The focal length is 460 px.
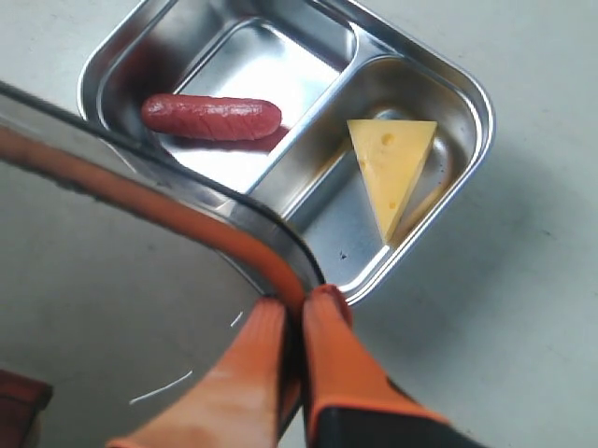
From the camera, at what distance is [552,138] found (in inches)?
10.93

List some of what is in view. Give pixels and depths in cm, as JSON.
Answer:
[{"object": "cheese", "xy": [391, 158], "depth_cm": 25.9}, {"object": "sausage", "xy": [210, 117], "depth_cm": 29.8}]

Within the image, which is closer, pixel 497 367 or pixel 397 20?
pixel 497 367

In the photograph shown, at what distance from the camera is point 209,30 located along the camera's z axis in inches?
13.07

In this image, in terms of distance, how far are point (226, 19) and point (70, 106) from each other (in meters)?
0.141

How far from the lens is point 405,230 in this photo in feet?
0.893

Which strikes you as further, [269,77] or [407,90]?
[269,77]

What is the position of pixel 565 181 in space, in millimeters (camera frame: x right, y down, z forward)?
(155, -13, 269)

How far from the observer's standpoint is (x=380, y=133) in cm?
26.4

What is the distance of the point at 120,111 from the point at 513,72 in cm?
25.5

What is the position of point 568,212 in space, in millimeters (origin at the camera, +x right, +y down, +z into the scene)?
(154, 4, 265)

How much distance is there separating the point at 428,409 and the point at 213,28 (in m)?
0.284

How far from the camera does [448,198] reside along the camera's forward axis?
0.707ft

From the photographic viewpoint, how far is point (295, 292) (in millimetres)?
104

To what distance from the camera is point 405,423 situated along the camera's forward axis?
65mm

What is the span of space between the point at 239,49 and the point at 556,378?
0.289 meters

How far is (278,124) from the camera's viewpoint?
299 mm

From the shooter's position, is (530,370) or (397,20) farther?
(397,20)
